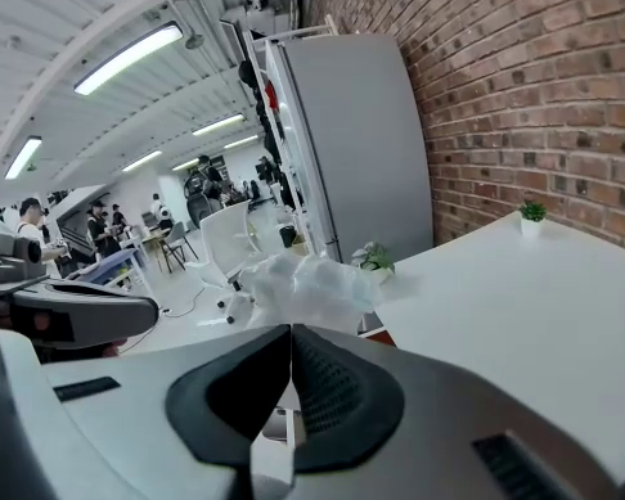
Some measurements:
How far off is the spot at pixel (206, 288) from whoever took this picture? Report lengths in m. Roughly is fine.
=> 2.17 m
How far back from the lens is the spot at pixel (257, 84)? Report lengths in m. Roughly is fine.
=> 0.95 m
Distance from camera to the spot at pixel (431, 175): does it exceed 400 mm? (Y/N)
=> Y
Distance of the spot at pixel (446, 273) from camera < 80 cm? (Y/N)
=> Y
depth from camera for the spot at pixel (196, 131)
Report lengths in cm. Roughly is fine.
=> 304 cm
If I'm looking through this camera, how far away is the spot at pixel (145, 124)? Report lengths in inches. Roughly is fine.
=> 95 in
